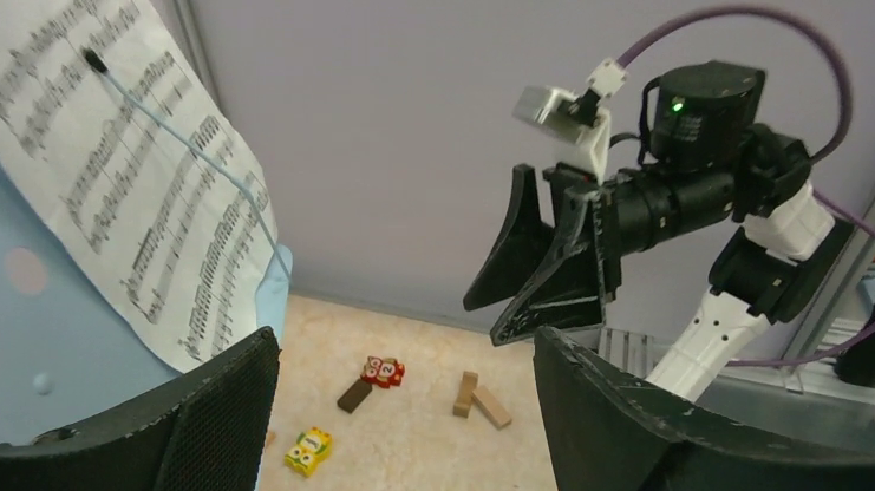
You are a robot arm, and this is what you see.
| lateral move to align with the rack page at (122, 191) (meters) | left by 0.154 |
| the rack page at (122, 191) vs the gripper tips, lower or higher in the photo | higher |
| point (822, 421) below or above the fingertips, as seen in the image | below |
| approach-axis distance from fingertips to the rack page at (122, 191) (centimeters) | 12.9 |
